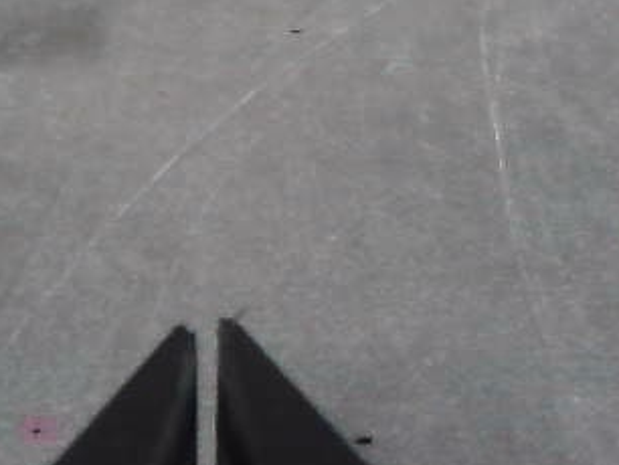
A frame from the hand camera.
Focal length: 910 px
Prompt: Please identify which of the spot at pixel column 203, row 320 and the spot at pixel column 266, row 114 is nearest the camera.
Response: spot at pixel column 203, row 320

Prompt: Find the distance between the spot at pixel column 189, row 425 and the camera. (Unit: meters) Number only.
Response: 0.107

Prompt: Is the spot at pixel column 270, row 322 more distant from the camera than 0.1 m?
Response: yes

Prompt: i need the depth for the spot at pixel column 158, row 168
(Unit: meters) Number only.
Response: 0.352

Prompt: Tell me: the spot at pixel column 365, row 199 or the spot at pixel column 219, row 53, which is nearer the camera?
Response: spot at pixel column 365, row 199

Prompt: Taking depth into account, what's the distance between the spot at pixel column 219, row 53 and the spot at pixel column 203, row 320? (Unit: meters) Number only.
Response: 0.178

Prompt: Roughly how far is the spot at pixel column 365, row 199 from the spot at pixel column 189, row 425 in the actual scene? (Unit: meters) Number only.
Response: 0.251

